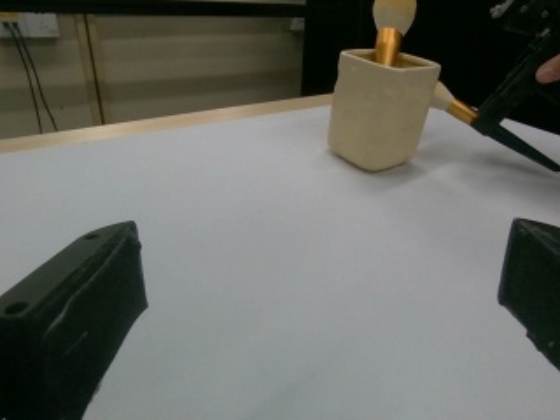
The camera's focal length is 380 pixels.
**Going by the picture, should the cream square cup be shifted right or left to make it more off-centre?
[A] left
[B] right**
B

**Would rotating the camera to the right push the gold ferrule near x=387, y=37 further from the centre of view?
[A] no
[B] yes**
A

